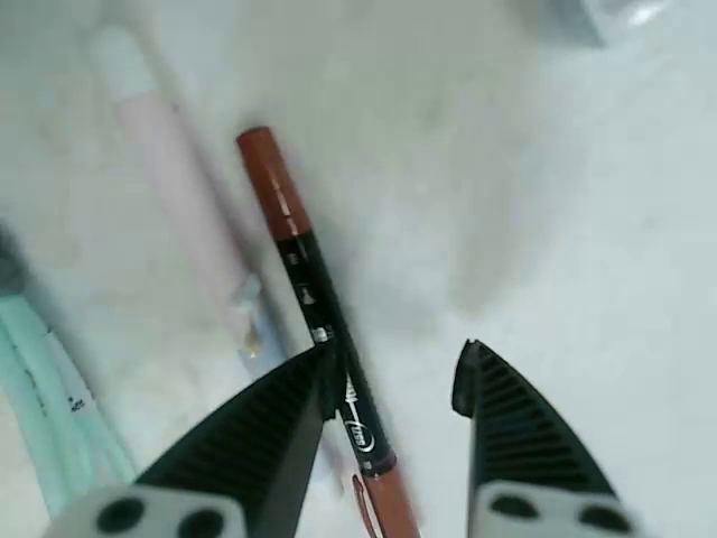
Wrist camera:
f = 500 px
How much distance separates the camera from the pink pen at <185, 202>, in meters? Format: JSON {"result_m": 0.123}
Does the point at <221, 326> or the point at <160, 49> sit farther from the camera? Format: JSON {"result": "point at <221, 326>"}
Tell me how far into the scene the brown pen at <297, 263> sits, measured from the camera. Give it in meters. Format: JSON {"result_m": 0.124}
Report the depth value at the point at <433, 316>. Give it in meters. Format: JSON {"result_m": 0.135}
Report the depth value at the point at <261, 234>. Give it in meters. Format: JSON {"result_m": 0.129}
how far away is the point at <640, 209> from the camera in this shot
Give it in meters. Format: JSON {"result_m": 0.119}
